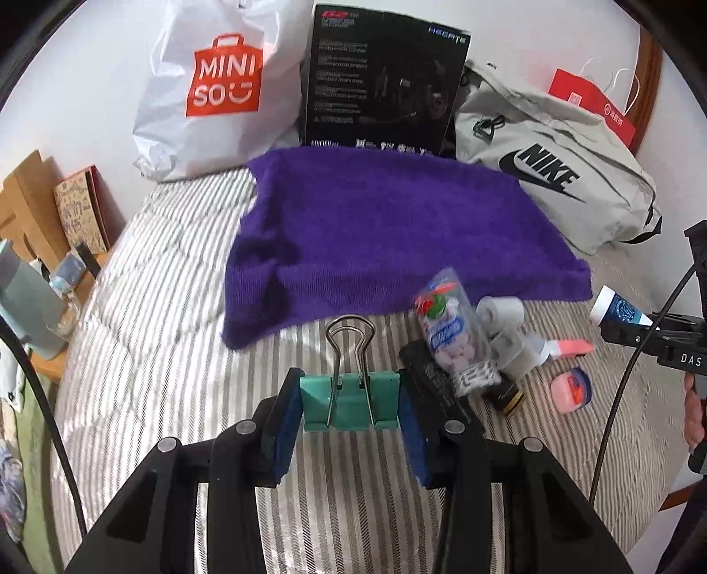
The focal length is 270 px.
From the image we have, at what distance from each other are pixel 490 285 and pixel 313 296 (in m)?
0.14

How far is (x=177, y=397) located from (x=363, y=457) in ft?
0.41

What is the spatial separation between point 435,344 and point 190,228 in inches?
10.00

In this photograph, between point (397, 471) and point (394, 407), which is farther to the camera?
point (397, 471)

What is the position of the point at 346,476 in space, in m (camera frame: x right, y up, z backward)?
(-0.002, -0.097, -0.134)

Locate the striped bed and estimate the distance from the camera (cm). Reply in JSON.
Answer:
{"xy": [168, 318], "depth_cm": 18.0}

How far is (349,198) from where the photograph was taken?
0.28m

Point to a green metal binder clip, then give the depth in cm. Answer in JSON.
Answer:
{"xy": [349, 400], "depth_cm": 10.8}

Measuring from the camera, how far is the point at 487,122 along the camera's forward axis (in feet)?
1.00

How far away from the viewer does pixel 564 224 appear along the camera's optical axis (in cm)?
30.3

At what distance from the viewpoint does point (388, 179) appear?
1.015 ft

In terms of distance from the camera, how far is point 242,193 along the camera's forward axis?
281 millimetres

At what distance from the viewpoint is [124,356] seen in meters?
0.16

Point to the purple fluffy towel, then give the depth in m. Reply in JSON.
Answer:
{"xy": [398, 225], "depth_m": 0.259}

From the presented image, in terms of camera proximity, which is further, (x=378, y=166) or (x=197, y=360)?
(x=378, y=166)

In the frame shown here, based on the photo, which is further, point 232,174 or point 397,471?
point 232,174

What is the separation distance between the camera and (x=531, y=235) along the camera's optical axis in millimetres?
284

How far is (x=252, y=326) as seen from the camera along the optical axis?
160 mm

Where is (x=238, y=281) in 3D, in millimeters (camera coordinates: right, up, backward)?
(-63, 14, -145)

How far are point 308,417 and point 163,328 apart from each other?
0.15m
